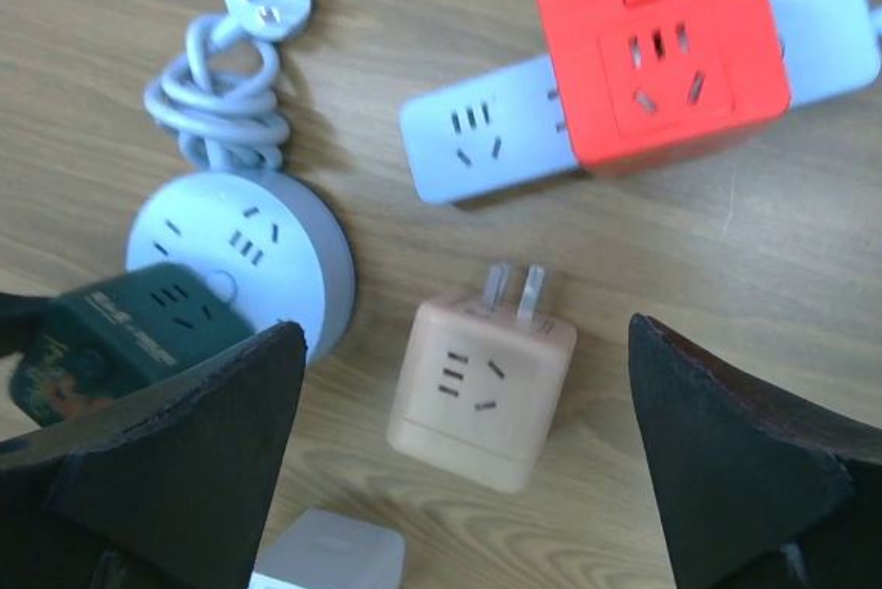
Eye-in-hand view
[request] Which way is the red cube socket, left or right of the gripper jaws?
[reply] Right
[request] Gripper needs to go left or right to reach the hub?
[reply] Left
[request] how much further does the gripper need to advance to be level with the white power strip
[reply] 0.108 m
[request] How far should I advance the hand so its fingertips are level with the red cube socket?
[reply] 0.071 m
[request] sideways move needed to align with the white power strip?
[reply] Right: 0.005 m
[request] Is the gripper's aim off the beige cube plug by no more than 0.04 m?
[reply] No
[request] Report fingertip-to-white adapter range.
[reply] 0.162 m
[request] Horizontally speaking, is the green cube right of the tool tip?
[reply] No
